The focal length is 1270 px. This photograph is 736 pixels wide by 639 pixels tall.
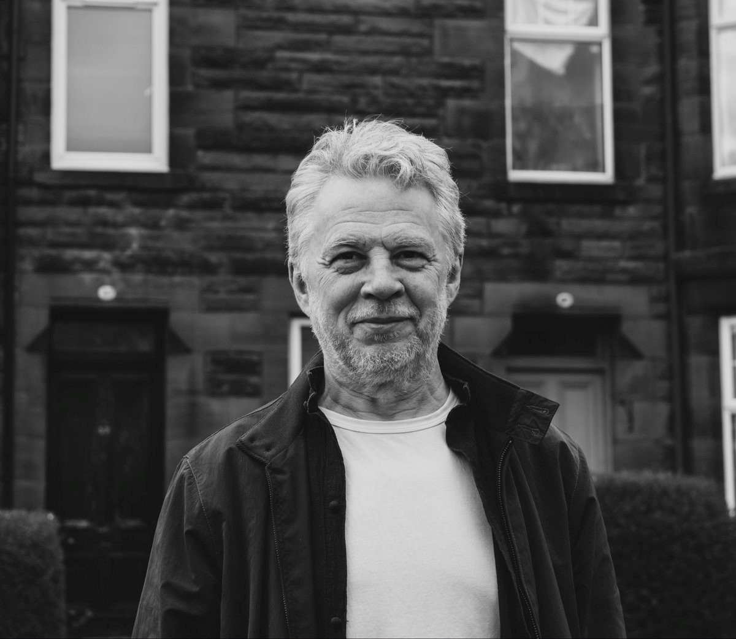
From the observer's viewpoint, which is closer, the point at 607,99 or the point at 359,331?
the point at 359,331

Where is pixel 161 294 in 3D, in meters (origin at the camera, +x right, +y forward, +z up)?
(-1.59, 9.77, 0.19)

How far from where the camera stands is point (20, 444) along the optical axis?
9.51 m

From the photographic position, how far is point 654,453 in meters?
10.3

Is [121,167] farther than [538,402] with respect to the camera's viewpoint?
Yes

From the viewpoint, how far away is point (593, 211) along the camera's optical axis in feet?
34.3

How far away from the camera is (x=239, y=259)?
9914mm

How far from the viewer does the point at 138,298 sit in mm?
9734

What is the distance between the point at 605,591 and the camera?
9.62ft

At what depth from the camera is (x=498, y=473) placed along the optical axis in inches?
111

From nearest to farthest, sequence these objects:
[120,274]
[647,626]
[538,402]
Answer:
[538,402], [647,626], [120,274]

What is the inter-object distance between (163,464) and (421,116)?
345 cm

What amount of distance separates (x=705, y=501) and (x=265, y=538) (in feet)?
20.8

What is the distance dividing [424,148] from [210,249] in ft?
23.0

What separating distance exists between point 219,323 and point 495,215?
2.40 metres

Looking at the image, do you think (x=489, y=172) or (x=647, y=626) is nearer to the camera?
(x=647, y=626)

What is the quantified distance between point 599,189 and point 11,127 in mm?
4692

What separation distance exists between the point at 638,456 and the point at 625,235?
1.82 meters

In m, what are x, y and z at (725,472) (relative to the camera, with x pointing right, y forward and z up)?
(2.88, 10.22, -1.23)

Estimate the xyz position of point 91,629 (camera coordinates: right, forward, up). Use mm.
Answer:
(-2091, 9586, -2338)

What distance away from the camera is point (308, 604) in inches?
103

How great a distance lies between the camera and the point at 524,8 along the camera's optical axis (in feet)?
35.1

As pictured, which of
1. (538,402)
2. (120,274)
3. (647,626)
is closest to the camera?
(538,402)
